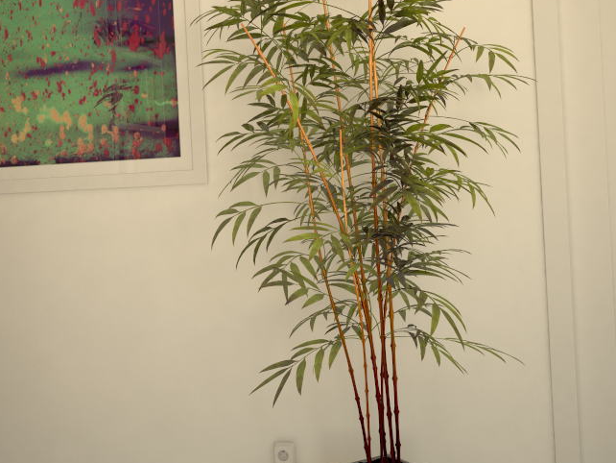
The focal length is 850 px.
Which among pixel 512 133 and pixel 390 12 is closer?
pixel 390 12

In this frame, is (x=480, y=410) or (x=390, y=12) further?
(x=480, y=410)

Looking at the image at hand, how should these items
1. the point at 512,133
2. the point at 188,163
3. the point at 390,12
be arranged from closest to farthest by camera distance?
1. the point at 390,12
2. the point at 512,133
3. the point at 188,163

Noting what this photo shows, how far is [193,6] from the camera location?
2.61 metres

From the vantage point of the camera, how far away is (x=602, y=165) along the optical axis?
247 cm

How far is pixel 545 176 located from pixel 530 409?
2.19 feet

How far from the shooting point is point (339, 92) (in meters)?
2.15

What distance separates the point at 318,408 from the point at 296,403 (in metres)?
0.07

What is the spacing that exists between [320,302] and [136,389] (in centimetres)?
67

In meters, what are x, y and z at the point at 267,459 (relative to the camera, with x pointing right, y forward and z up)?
(-0.13, 2.68, -0.70)

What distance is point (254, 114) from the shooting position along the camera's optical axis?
261 cm

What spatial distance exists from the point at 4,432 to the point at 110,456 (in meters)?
0.39

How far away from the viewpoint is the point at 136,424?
2756 millimetres

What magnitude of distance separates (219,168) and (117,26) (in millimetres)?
568

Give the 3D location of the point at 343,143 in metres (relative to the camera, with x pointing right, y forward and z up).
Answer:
(0.09, 2.22, 0.23)

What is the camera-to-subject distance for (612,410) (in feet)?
8.25

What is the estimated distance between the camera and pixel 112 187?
270cm

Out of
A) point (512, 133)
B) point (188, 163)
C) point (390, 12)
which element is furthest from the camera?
point (188, 163)

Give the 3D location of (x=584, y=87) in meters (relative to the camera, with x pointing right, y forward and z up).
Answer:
(0.78, 2.46, 0.41)

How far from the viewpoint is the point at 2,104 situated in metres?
2.75

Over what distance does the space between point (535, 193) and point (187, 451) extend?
1.33 metres

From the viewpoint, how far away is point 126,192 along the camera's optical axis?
2.71 m
